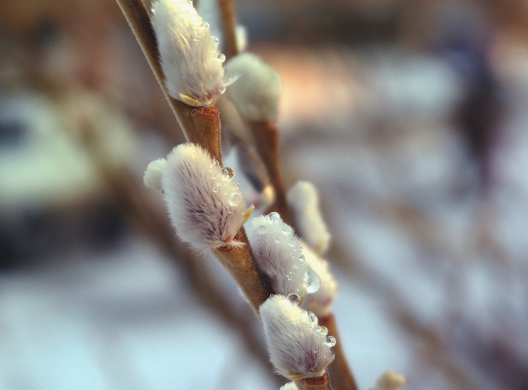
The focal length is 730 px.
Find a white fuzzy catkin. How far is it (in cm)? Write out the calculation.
Position in the image: (202, 198)
Opposite edges: (176, 146), (224, 244)
Size in pixels = √((224 − 176)² + (244 − 146)²) = 109 px
True size ≈ 1.6 cm
Depth = focal length × true size / size in pixels = 730 × 1.6 / 109 = 10.7 cm
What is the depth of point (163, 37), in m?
0.10
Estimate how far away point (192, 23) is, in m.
0.10
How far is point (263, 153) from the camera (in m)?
0.15
